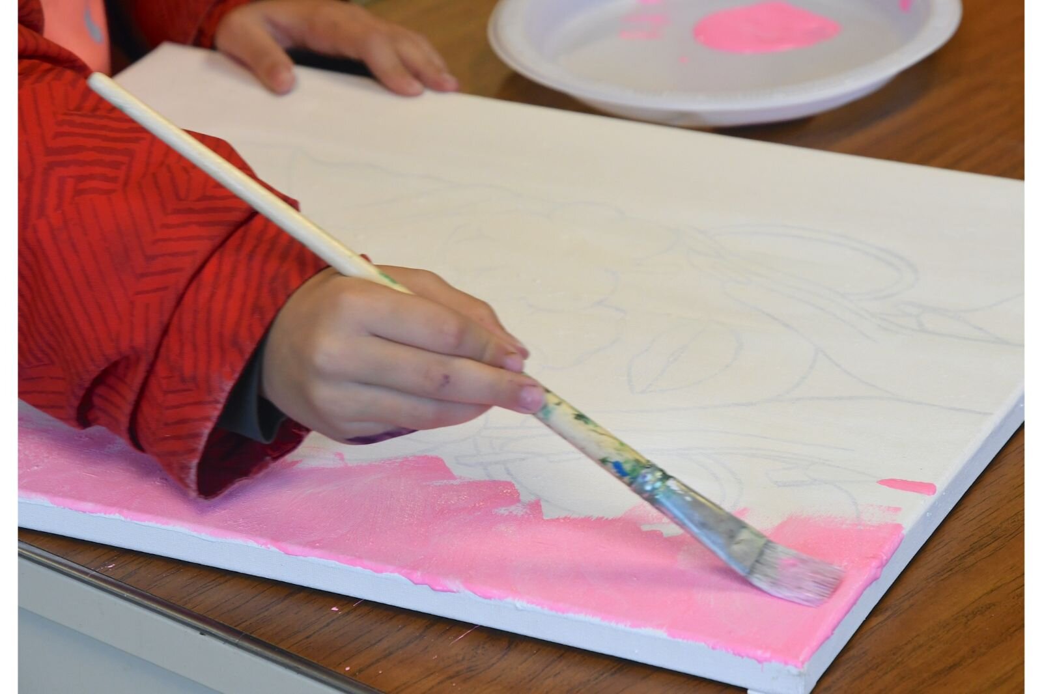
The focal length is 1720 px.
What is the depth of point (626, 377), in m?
0.612
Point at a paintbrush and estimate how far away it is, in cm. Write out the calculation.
Pixel: (557, 411)
Opposite edges: (93, 77), (822, 598)
Size in the image = √((822 - 93)² + (598 - 77)²) = 896 px
Real size ≈ 27.0 cm
Depth = focal length · real size / size in the image = 1720 · 27.0 / 896 = 51.8 cm
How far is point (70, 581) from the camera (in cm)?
58.9
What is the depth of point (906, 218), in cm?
67.8
